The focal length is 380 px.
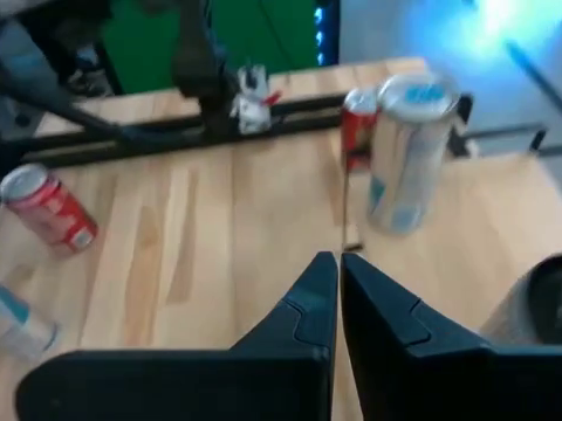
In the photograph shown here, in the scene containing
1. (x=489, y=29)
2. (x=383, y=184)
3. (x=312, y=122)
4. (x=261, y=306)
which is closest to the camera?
(x=383, y=184)

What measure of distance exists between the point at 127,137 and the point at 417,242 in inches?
20.09

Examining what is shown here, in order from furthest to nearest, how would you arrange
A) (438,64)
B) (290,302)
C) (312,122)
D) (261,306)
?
(438,64)
(312,122)
(261,306)
(290,302)

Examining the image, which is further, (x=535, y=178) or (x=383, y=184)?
(x=535, y=178)

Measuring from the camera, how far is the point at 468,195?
35.1 centimetres

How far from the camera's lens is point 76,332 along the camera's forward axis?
0.480 m

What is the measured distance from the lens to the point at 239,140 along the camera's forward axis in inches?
26.11

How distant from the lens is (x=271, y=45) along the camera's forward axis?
163.6 cm

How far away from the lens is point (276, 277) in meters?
0.491

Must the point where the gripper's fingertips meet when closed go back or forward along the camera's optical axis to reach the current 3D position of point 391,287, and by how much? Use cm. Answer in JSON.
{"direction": "back", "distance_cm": 2.8}

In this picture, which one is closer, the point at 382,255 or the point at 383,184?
the point at 383,184

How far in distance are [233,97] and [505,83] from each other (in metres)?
2.033

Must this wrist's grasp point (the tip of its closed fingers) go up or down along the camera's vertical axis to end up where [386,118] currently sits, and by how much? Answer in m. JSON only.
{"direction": "up", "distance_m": 0.079}

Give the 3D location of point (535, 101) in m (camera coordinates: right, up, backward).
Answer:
(1.363, 0.586, -1.915)

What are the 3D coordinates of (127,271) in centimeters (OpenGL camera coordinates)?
(-20.6, -8.3, -52.7)

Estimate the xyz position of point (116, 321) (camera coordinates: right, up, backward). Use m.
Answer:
(-0.202, -0.136, -0.483)

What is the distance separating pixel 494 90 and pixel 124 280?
2.174 m

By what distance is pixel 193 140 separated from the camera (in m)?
0.659

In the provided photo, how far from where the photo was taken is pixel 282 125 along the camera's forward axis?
65.0cm

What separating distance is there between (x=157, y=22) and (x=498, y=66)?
74.53 inches

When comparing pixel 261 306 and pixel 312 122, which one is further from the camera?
pixel 312 122

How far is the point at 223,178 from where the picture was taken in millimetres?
616

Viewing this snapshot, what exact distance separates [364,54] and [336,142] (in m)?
2.007

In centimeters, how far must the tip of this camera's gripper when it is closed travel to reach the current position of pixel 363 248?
23.7

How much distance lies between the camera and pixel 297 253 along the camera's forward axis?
0.510 metres

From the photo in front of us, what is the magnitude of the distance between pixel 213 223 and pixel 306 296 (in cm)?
49.4

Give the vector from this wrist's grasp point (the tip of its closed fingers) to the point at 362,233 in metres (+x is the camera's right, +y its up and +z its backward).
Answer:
(0.056, -0.003, -0.236)
